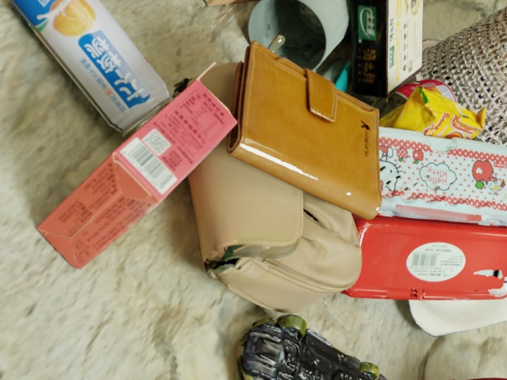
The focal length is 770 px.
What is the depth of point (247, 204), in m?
0.576
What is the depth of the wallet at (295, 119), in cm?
59.4
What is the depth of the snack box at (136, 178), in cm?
53.5
